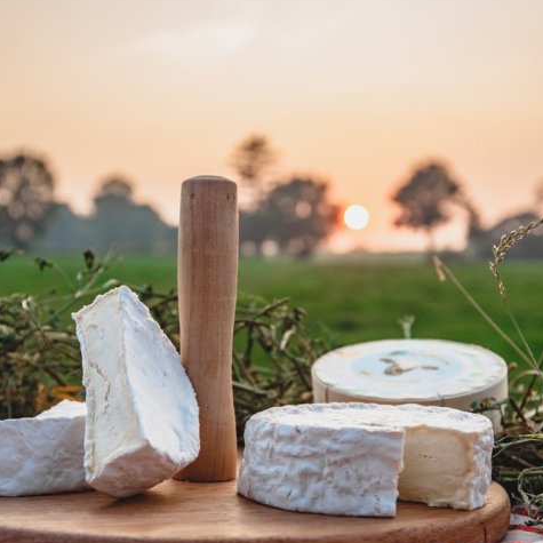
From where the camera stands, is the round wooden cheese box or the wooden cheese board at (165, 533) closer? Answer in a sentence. Depth-wise, of the round wooden cheese box and the wooden cheese board at (165, 533), the nearer is the wooden cheese board.
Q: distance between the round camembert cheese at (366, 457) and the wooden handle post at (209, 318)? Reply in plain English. Straight-line distance, the round camembert cheese at (366, 457) to the wooden handle post at (209, 318): 0.125 metres.
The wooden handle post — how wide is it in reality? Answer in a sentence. The width of the wooden handle post is 0.027 metres.
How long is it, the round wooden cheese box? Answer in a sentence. At its longest, the round wooden cheese box measures roughly 0.107 metres.
